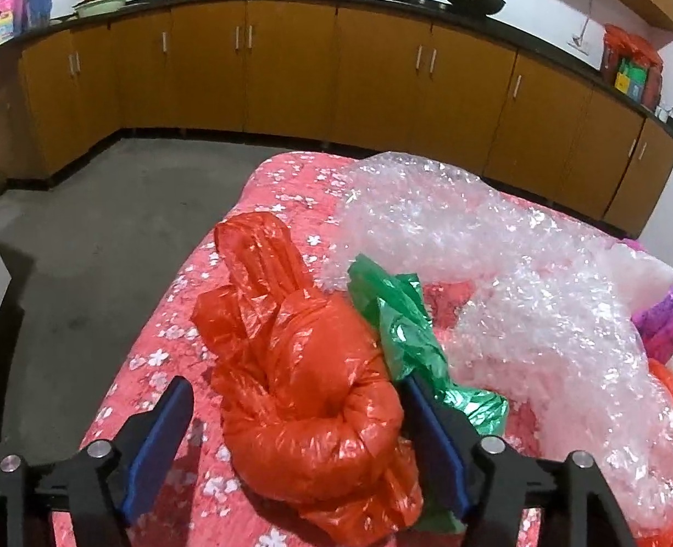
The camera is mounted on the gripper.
[INFO] the green bag seen at (409, 340)–the knotted orange-red plastic bag seen at (307, 401) distance: 0.037 meters
[INFO] viewer distance to the knotted orange-red plastic bag seen at (307, 401): 0.092 meters
[INFO] nearer item, the green bag seen at (409, 340) vs the spot at pixel (282, 151): the green bag seen at (409, 340)
[INFO] farther one between the spot at pixel (83, 201) and the spot at pixel (387, 120): the spot at pixel (387, 120)
[INFO] estimated depth of the spot at pixel (317, 77): 1.254 meters
[INFO] camera depth of the spot at pixel (207, 463): 0.111 meters
[INFO] range to the spot at pixel (222, 139): 1.545 meters
